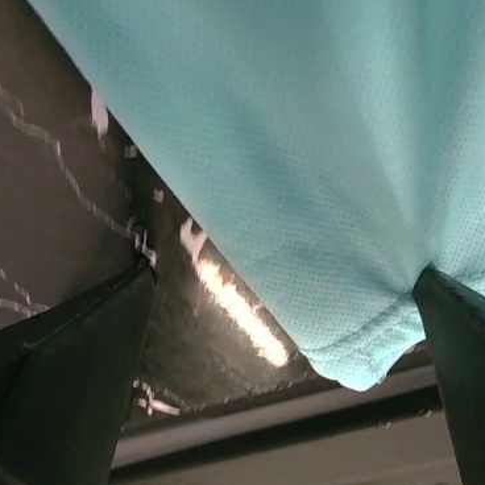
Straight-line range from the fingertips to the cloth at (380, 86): 2.5 inches.
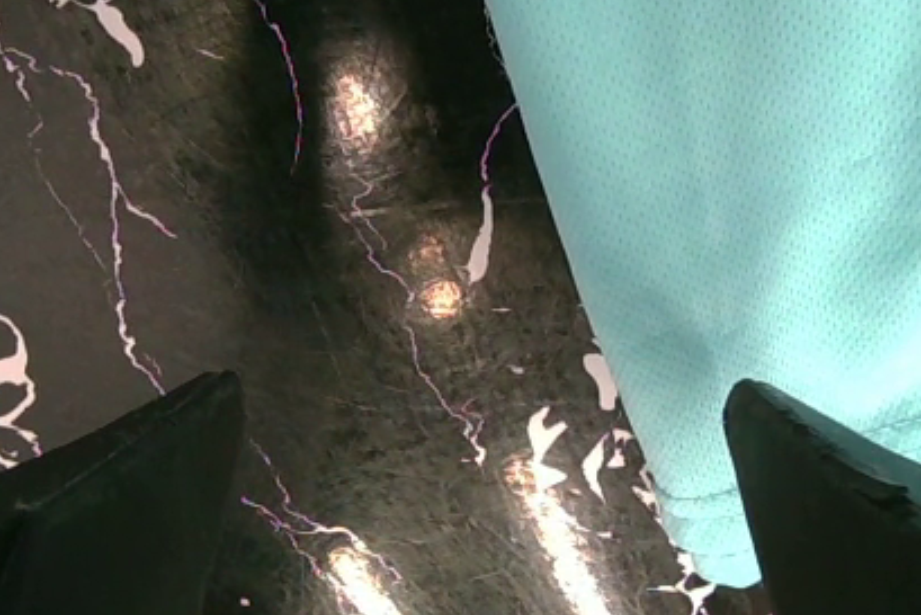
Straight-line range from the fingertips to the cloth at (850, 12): 3.3 inches.
